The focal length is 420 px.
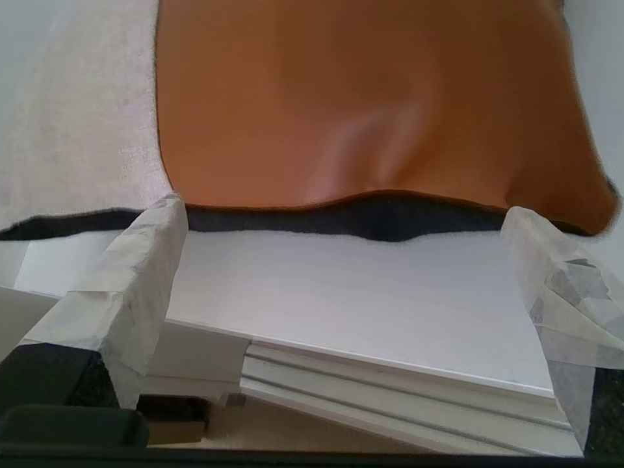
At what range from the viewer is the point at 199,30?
0.638 feet

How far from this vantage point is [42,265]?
18.49 inches

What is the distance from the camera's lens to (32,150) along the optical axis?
26.6cm

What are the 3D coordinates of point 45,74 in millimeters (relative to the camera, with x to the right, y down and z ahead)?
(-171, -102, 264)

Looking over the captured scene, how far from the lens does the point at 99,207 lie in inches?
9.32

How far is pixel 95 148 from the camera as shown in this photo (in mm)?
236

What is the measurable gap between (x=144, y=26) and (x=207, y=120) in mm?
69

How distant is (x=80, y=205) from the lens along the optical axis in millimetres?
245

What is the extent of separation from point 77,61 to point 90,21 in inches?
0.97

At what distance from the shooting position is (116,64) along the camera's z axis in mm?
226

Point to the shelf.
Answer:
[344,293]

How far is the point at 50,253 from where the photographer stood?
0.463 meters

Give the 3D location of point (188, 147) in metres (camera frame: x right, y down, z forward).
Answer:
(-0.060, -0.041, 0.200)
